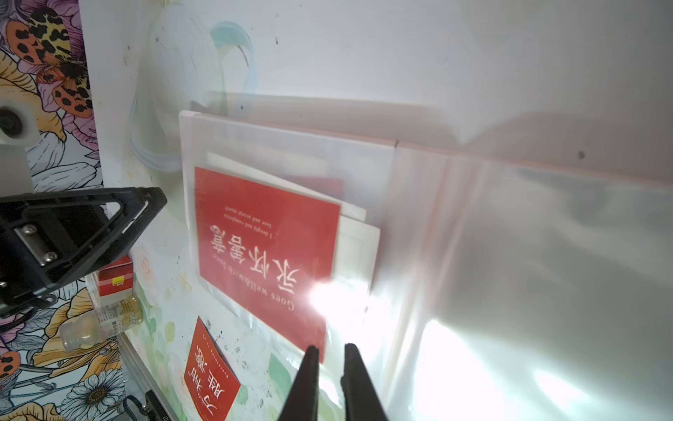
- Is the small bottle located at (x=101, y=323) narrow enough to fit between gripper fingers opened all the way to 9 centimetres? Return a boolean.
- True
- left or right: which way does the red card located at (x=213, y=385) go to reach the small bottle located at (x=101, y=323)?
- Left.
